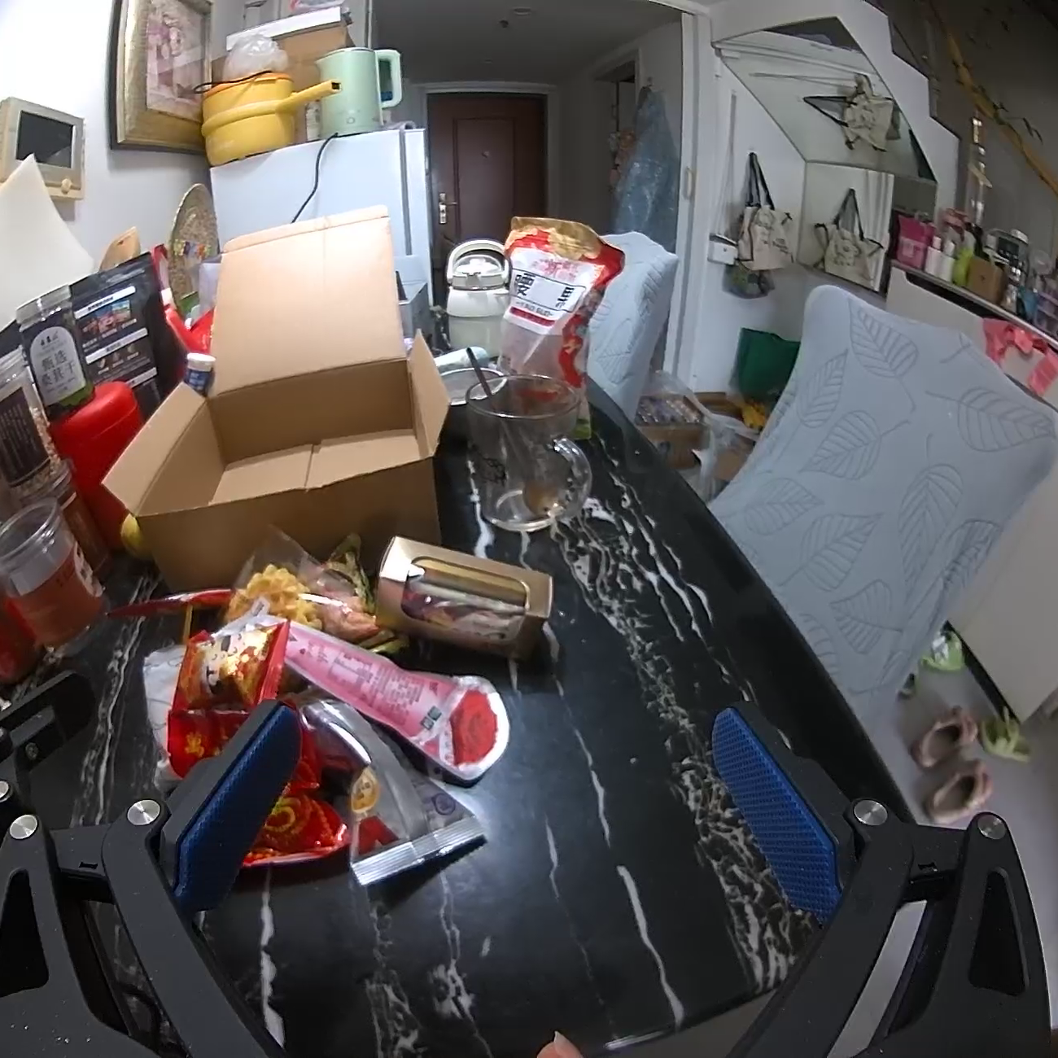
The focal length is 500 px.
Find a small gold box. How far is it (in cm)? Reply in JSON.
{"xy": [434, 592], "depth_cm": 29.1}
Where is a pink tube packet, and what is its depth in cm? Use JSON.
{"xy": [452, 718], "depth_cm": 27.1}
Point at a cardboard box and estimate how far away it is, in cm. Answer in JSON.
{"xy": [316, 427], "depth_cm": 52.6}
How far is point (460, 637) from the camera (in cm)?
30.1
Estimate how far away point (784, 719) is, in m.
0.269
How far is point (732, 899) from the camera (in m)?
0.189
